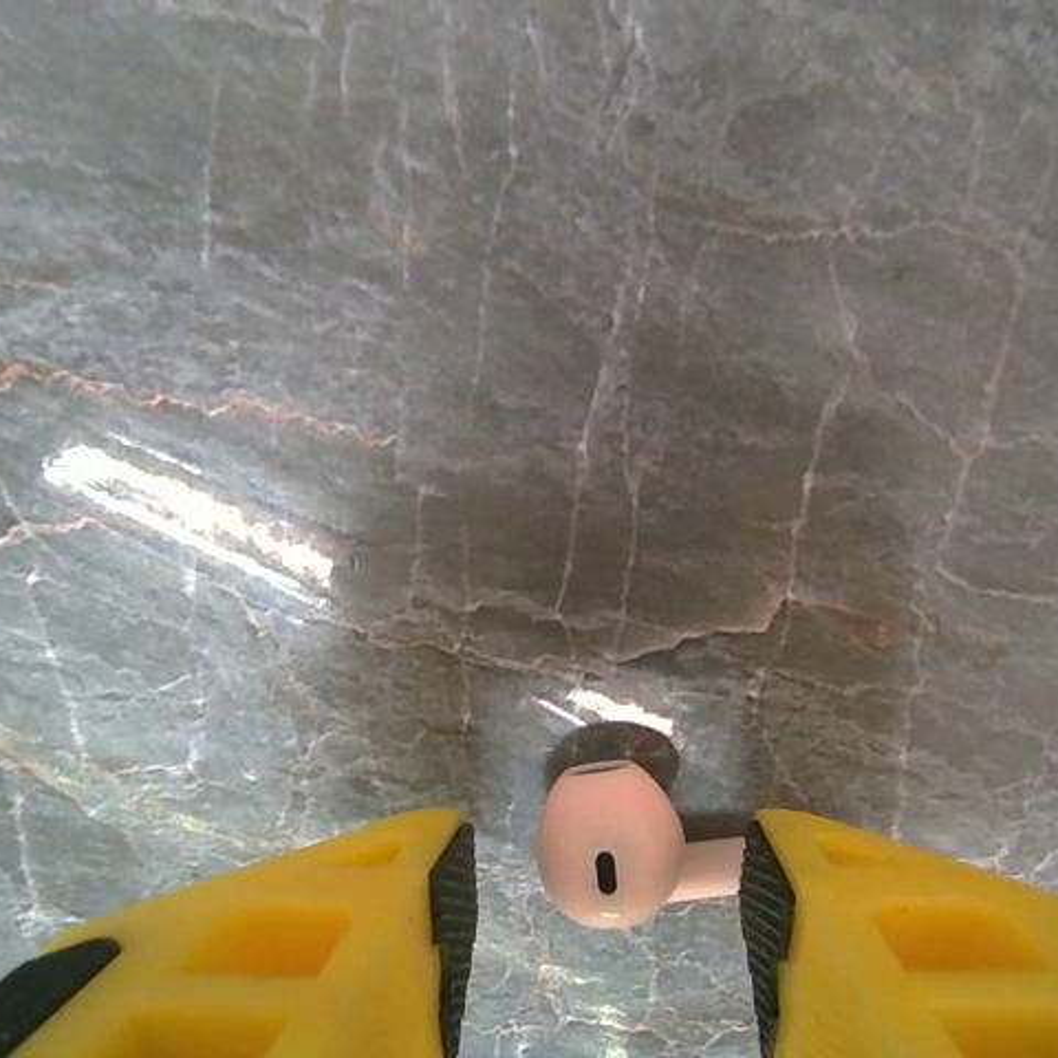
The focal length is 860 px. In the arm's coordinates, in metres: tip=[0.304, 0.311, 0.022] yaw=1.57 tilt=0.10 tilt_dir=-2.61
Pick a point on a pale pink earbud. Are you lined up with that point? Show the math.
Pale pink earbud: at (616, 860)
Where the gripper would land: (611, 845)
Offset right in the picture ≈ 0.001 m
Offset up in the picture ≈ 0.002 m
Picture right, in the arm's axes = (cos(yaw), sin(yaw)) = (cos(1.57), sin(1.57)) = (0.001, 1.000)
Picture up, in the arm's axes = (-sin(yaw), cos(yaw)) = (-1.000, 0.001)
Move = offset right × picture right + offset up × picture up = 0.001 × (0.001, 1.000) + 0.002 × (-1.000, 0.001) = (-0.002, 0.001) m
Target = tip + move = (0.304, 0.311) + (-0.002, 0.001) = (0.302, 0.312) m
Length of the move = √((-0.002)² + 0.001²) = 0.002 m
Lined up (within 0.02 m)? 0.002 < 0.02, so yes
